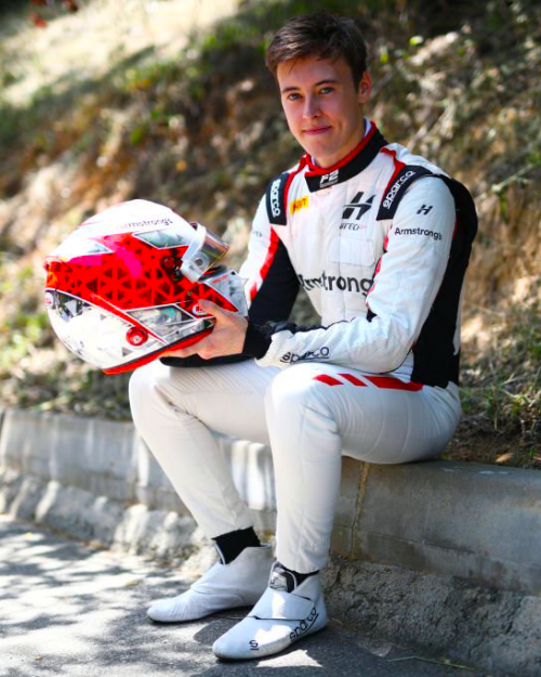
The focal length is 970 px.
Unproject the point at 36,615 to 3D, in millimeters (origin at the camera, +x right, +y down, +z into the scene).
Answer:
(-852, 1007, 3510)

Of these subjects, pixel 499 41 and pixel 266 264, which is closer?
pixel 266 264

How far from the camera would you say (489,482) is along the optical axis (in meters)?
2.96

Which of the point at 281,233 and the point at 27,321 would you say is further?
the point at 27,321

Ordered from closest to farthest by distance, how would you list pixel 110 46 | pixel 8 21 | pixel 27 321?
pixel 27 321, pixel 110 46, pixel 8 21

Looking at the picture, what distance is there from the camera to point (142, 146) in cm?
863

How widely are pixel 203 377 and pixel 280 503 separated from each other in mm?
627

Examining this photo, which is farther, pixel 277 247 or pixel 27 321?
pixel 27 321

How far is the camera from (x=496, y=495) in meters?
2.93

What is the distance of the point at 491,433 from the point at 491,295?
130cm

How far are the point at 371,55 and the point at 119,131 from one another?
293 cm

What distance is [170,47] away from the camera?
9.85 m

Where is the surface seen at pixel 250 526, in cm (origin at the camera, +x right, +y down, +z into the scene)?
(-7, 68, 348)

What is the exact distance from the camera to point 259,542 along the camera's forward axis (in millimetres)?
3488

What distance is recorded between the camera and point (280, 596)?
294 cm

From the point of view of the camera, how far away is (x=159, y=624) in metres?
3.37

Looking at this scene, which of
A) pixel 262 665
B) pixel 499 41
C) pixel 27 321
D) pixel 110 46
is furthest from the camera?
pixel 110 46

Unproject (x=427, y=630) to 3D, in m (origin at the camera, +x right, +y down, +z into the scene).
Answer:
(0.48, 0.90, 2.97)

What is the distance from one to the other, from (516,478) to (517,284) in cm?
207

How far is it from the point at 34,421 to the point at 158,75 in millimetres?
4492

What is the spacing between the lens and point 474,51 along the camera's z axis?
614 centimetres

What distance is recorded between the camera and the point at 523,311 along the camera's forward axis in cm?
458

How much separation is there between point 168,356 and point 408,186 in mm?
974
